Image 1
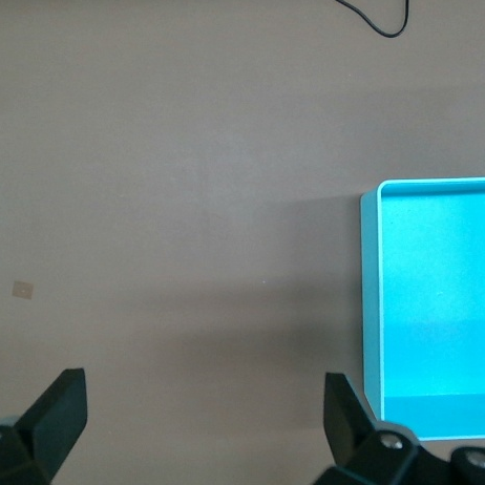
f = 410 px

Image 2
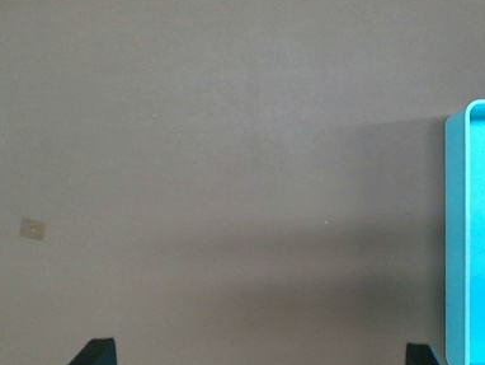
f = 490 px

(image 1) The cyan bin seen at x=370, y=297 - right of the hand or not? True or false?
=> True.
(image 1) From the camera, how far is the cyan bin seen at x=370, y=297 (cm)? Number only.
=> 53.2
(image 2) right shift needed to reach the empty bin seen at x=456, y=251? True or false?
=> True.
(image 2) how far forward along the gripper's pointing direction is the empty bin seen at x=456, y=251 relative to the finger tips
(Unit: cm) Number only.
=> 34.9
